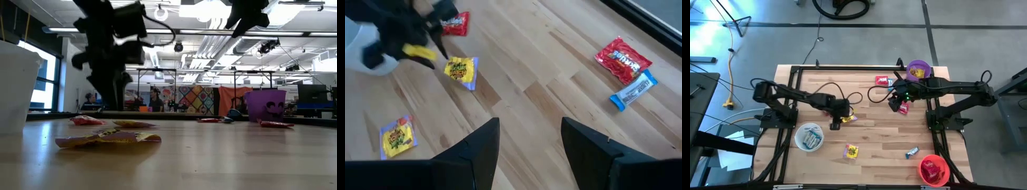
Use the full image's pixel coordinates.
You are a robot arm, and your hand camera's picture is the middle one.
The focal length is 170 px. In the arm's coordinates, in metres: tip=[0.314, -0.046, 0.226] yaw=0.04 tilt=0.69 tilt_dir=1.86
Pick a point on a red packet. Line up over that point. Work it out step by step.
Red packet: pixel (455, 23)
Spot straight below the gripper: (547, 141)
Offset right in the picture ≈ -0.214 m
Offset up in the picture ≈ 0.287 m
Picture right, in the arm's axes = (cos(yaw), sin(yaw)) = (cos(0.04), sin(0.04)) = (0.999, 0.040)
Picture up, in the arm's axes = (-sin(yaw), cos(yaw)) = (-0.040, 0.999)
Move = offset right × picture right + offset up × picture up = -0.214 × (0.999, 0.040) + 0.287 × (-0.040, 0.999) = (-0.225, 0.278) m
Goal = tip + move = (0.314, -0.046) + (-0.225, 0.278) = (0.089, 0.232) m
Distance to move = √((-0.225)² + 0.278²) = 0.358 m
Already lined up (within 0.02 m)? 0.358 ≥ 0.02, so no
